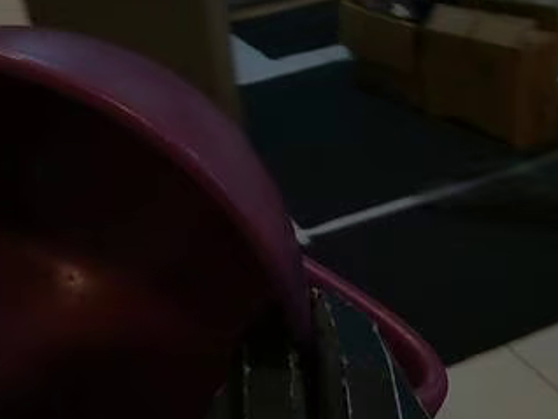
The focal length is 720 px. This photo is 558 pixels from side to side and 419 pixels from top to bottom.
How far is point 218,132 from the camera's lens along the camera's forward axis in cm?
9.2

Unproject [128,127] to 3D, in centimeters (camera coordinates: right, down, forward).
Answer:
(-1.7, -0.9, 7.9)

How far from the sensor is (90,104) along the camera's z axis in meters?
0.079

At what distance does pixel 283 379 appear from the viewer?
8.1 centimetres

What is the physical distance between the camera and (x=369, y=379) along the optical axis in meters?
0.081

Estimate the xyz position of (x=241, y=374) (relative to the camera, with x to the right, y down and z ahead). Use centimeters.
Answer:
(-0.4, 1.9, 8.1)

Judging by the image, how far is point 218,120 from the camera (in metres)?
0.097

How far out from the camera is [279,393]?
3.11 inches

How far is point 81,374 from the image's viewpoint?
0.143 m

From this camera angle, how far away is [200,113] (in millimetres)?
92

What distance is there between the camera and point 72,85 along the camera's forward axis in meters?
0.078
